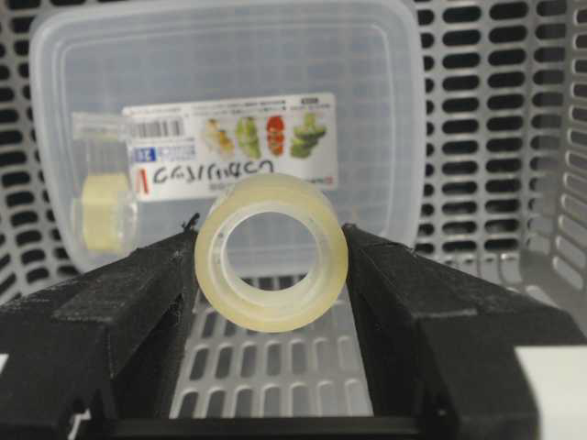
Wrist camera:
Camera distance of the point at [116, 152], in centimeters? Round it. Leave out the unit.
31
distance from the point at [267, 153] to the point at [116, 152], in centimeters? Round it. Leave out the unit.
8
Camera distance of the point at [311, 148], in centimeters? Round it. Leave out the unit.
32
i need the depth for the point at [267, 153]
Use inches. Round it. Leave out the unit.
13
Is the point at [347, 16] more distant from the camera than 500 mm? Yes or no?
no
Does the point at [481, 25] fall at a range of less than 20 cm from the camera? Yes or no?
no
